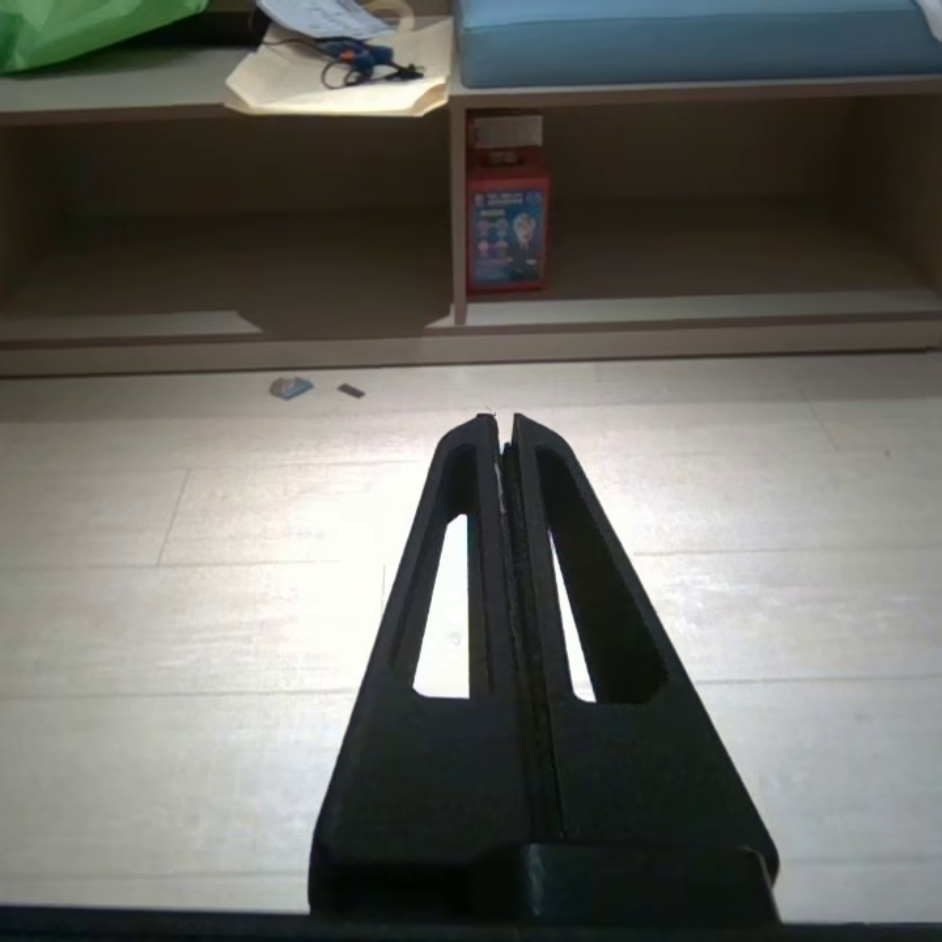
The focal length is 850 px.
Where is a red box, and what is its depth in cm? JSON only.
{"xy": [508, 181], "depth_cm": 130.7}
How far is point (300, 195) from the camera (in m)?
1.672
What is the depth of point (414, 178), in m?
1.654
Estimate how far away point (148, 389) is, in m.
1.357
